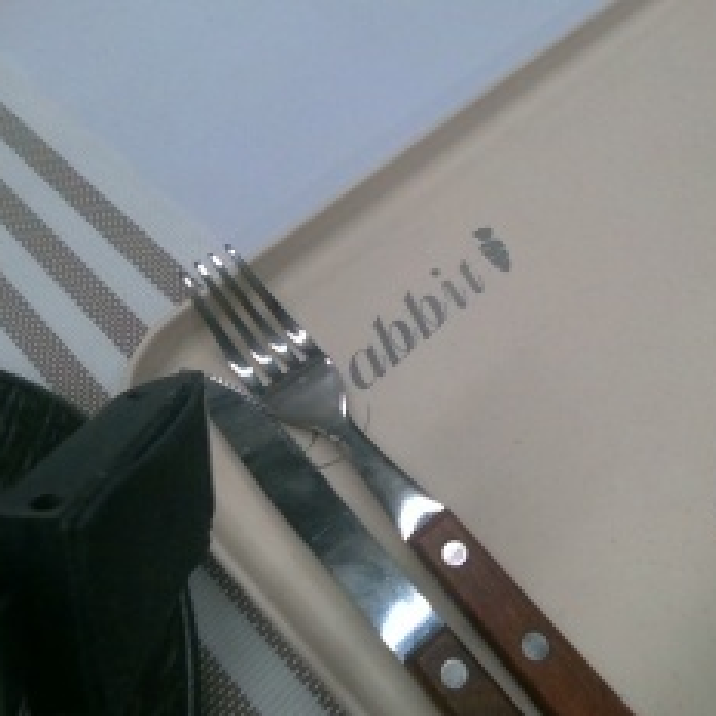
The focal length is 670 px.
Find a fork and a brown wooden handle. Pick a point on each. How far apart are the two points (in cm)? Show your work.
Fork: pixel (285, 371), depth ≈ 20.1 cm
Brown wooden handle: pixel (572, 695), depth ≈ 14.5 cm
Offset across the image ≈ 10.0 cm
Depth offset = 20.1 − 14.5 = 5.6 cm
Distance = √(offset across the image² + depth offset²) = √(10.0² + 5.6²) = 11.5 cm
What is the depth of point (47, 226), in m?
0.243
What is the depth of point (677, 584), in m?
0.164
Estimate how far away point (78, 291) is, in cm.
22.6
